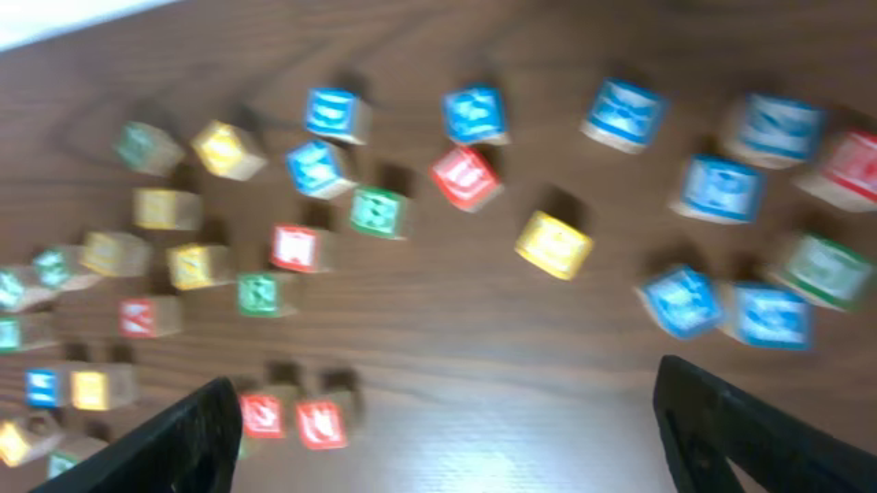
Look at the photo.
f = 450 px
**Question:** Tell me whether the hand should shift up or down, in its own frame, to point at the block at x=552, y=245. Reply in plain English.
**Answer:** To aim directly at the block at x=552, y=245, the end effector must shift, in its own frame, down.

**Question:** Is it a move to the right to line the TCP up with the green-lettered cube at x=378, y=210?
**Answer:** no

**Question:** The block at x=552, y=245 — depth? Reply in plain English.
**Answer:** Measured from the camera, the block at x=552, y=245 is 27.7 centimeters away.

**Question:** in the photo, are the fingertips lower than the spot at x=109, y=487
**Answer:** No.

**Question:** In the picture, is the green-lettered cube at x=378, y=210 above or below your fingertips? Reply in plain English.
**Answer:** The green-lettered cube at x=378, y=210 appears above the fingertips in the picture.

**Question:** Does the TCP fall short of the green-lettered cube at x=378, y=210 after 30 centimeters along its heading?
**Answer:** no

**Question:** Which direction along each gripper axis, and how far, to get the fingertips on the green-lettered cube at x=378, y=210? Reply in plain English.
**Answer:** The TCP reaches the green-lettered cube at x=378, y=210 after a tool-frame translation of 3.9 centimeters to the left, 3.4 centimeters down and 21.4 centimeters forward.

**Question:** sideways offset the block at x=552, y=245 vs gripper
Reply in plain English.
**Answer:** In the left-right direction, the block at x=552, y=245 is displaced from the claw by 7.3 centimeters to the right.

